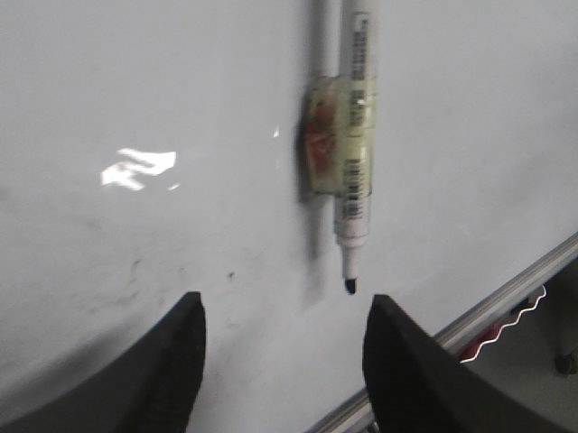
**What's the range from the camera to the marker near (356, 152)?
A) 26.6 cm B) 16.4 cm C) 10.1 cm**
B) 16.4 cm

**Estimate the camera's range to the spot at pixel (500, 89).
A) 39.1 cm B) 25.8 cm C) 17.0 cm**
B) 25.8 cm

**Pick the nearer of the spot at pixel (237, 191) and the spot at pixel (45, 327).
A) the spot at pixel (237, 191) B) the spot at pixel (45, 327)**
B) the spot at pixel (45, 327)

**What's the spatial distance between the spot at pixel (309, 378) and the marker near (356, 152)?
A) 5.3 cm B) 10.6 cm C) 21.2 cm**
B) 10.6 cm

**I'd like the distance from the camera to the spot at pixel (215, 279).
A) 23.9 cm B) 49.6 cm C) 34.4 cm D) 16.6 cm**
D) 16.6 cm

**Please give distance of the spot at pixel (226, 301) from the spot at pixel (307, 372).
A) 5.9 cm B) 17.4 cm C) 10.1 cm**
A) 5.9 cm

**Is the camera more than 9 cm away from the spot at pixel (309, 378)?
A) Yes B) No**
A) Yes

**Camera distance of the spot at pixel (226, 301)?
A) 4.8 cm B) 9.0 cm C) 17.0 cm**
C) 17.0 cm

